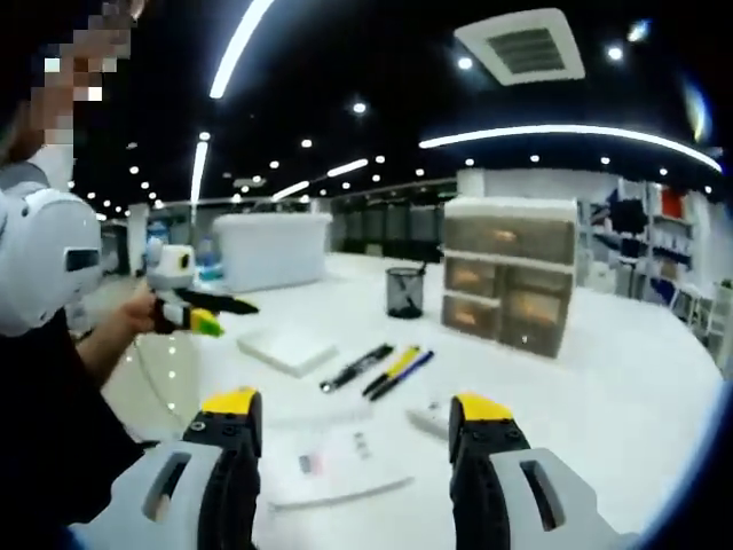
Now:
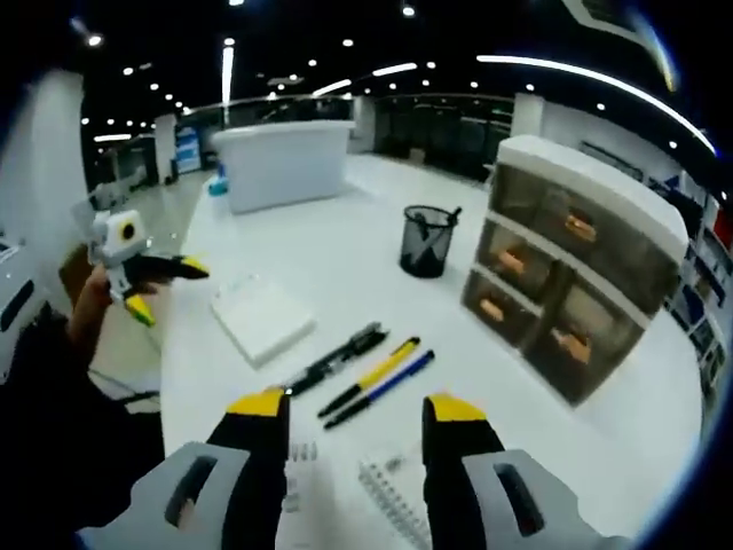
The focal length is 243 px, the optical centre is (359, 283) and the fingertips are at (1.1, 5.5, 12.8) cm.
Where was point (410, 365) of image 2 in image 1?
[419, 360]
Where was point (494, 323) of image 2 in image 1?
[469, 328]
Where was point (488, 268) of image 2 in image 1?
[454, 290]
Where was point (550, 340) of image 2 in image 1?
[512, 319]
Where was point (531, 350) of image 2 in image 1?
[503, 334]
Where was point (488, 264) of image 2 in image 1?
[454, 287]
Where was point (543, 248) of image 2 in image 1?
[487, 260]
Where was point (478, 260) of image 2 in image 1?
[446, 287]
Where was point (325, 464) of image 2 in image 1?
[380, 419]
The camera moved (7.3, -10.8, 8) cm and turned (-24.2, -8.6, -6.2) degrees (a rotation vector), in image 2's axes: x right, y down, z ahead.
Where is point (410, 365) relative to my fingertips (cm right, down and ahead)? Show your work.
In image 1: (419, 360)
Lens distortion: small
With the camera's turn undone = (419, 360) rotated by (24.2, 8.6, 6.2) degrees = (453, 264)
Disparity in y = 264 - 365 = -101 px
Pixels from centre = 264 - 283 = -19 px
Depth = (focal length · move down - pixels from centre · move ahead) / disparity = (243 · (-10.8) - (-19) · 8) / (-101) = (-2624.4 - (-152)) / (-101) = -2472.4 / (-101) = 24.5 cm
Right of the camera ≈ 5.5 cm
Down from the camera ≈ 8.7 cm
From the fingertips = (right, down, depth) - fingertips = (5.5, 8.7, 24.5) - (1.1, 5.5, 12.8) = (4.4, 3.2, 11.7) cm
Between the fingers? no
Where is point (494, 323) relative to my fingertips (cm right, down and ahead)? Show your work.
In image 1: (469, 328)
Lens distortion: noticeable, but triangulation still works here
With the camera's turn undone = (469, 328) rotated by (24.2, 8.6, 6.2) degrees = (517, 238)
Disparity in y = 238 - 323 = -85 px
Pixels from centre = 238 - 283 = -45 px
Depth = (focal length · move down - pixels from centre · move ahead) / disparity = (243 · (-10.8) - (-45) · 8) / (-85) = (-2624.4 - (-360)) / (-85) = -2264.4 / (-85) = 26.6 cm
Right of the camera ≈ 16.8 cm
Down from the camera ≈ 5.0 cm
From the fingertips = (right, down, depth) - fingertips = (16.8, 5.0, 26.6) - (1.1, 5.5, 12.8) = (15.7, -0.5, 13.8) cm
Between the fingers? no
